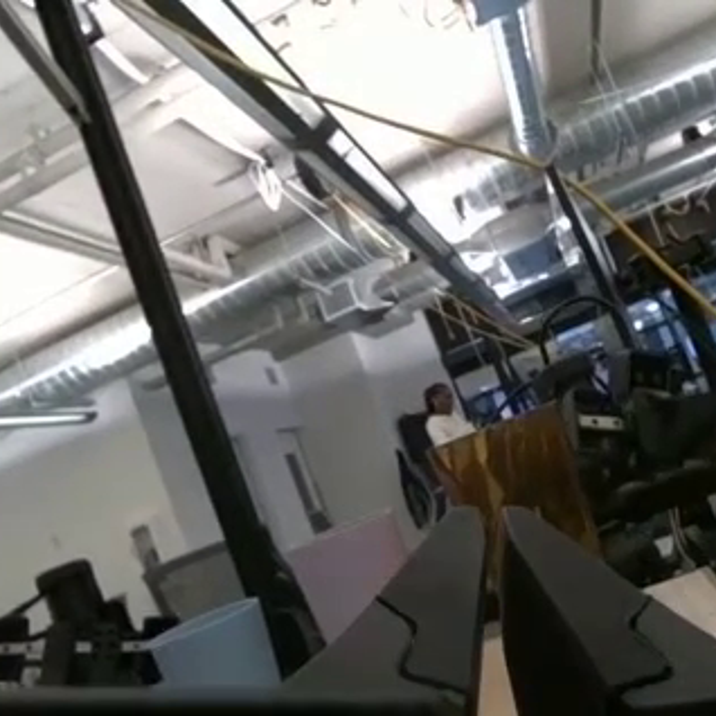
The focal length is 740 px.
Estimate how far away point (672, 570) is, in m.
0.538
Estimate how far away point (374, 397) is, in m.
5.093
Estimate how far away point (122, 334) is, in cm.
472.7
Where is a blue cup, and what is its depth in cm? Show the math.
Position in the image: (212, 651)
Opposite edges: (160, 670), (268, 640)
Size in the image = √((268 - 160)² + (670 - 640)²) = 112 px
Real size ≈ 7.1 cm
Distance = focal length × real size / size in the image = 740 × 7.1 / 112 = 46.9 cm
